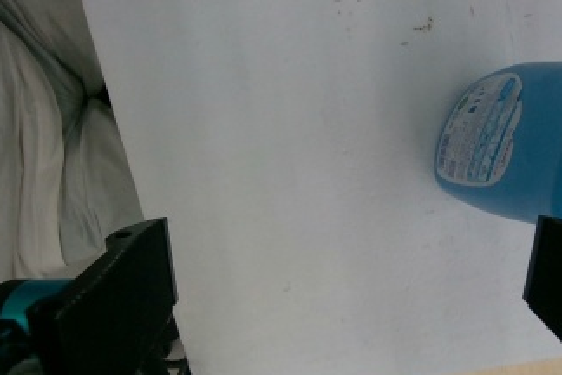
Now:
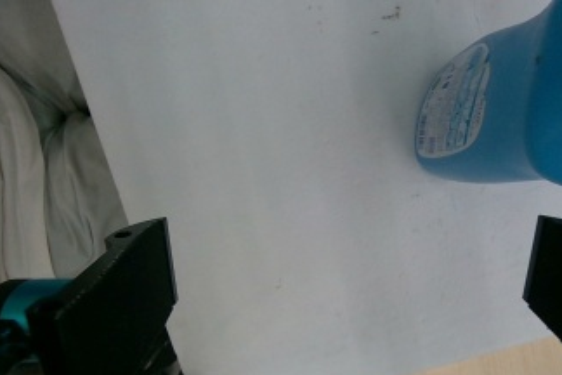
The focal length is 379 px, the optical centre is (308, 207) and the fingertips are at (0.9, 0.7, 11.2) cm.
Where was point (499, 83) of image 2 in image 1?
[530, 130]
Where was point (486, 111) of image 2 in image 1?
[513, 155]
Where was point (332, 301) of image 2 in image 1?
[337, 307]
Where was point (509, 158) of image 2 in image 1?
[532, 208]
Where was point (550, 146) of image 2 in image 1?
out of view
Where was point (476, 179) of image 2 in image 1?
[495, 212]
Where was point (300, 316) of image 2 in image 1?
[305, 319]
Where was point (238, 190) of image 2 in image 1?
[252, 192]
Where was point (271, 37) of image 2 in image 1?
[298, 40]
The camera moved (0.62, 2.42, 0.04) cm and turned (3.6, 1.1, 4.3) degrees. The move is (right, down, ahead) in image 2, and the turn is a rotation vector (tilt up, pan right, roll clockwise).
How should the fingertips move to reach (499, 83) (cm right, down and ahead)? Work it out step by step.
In image 1: (530, 130)
Lens distortion: small
With the camera's turn undone = (530, 130) rotated by (-3.6, -1.1, -4.3) degrees = (512, 139)
Parallax in y = 139 − 83 = 56 px
Pixels from centre = 139 − 207 = -68 px
Depth = (focal length × move down − pixels from centre × move ahead) ÷ parallax = (379 × 2.42 − (-68) × 0.04) ÷ 56 = (917.18 − (-2.72)) ÷ 56 = 919.9 ÷ 56 = 16.4 cm
Right of the camera = (x − centre x) × depth ÷ focal length = (499 − 308) × 16.4 ÷ 379 = 8.3 cm
Down from the camera = (y − centre y) × depth ÷ focal length = (83 − 207) × 16.4 ÷ 379 = -5.4 cm
Offset = (right, down, depth) − fingertips = (8.3, -5.4, 16.4) − (0.9, 0.7, 11.2) = (7.4, -6.1, 5.2) cm
Between the fingers? no
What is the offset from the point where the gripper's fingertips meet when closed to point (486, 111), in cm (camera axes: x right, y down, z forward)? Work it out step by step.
In image 1: (513, 155)
Lens distortion: small
With the camera's turn undone = (513, 155) rotated by (-3.6, -1.1, -4.3) degrees = (499, 165)
Parallax in y = 165 − 111 = 54 px
Pixels from centre = 165 − 207 = -42 px
Depth = (focal length × move down − pixels from centre × move ahead) ÷ parallax = (379 × 2.42 − (-42) × 0.04) ÷ 54 = (917.18 − (-1.68)) ÷ 54 = 918.86 ÷ 54 = 17.0 cm
Right of the camera = (x − centre x) × depth ÷ focal length = (486 − 308) × 17.0 ÷ 379 = 8.0 cm
Down from the camera = (y − centre y) × depth ÷ focal length = (111 − 207) × 17.0 ÷ 379 = -4.3 cm
Offset = (right, down, depth) − fingertips = (8.0, -4.3, 17.0) − (0.9, 0.7, 11.2) = (7.1, -5.0, 5.8) cm
Between the fingers? no
